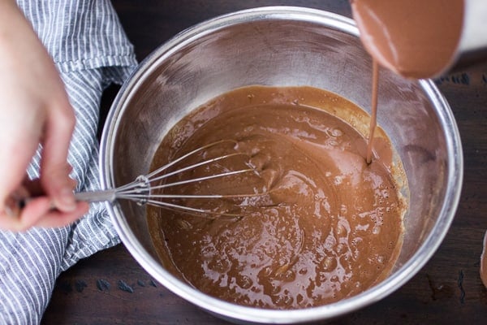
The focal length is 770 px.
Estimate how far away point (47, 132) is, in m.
0.465
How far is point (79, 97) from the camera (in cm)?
61.7
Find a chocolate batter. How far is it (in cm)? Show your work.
Pixel: (298, 205)
Endpoints: (147, 208), (405, 205)
Apparent span = sqrt((405 - 147)^2 + (208 - 205)^2) = 258 px
Actual span: about 19.8 cm
Distance = focal length * actual span / apparent span = 770 * 19.8 / 258 = 59.1 cm
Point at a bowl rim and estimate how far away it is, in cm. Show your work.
Pixel: (267, 313)
Endpoints: (109, 113), (440, 242)
Apparent span = sqrt((440 - 109)^2 + (242 - 113)^2) = 355 px
Actual span: about 23.4 cm
Distance = focal length * actual span / apparent span = 770 * 23.4 / 355 = 50.8 cm
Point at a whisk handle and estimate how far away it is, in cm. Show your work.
Pixel: (96, 196)
Endpoints: (75, 197), (115, 195)
Apparent span = sqrt((115 - 75)^2 + (197 - 195)^2) = 40 px
Actual span: about 2.6 cm
Distance = focal length * actual span / apparent span = 770 * 2.6 / 40 = 50.0 cm
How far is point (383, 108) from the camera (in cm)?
62.4
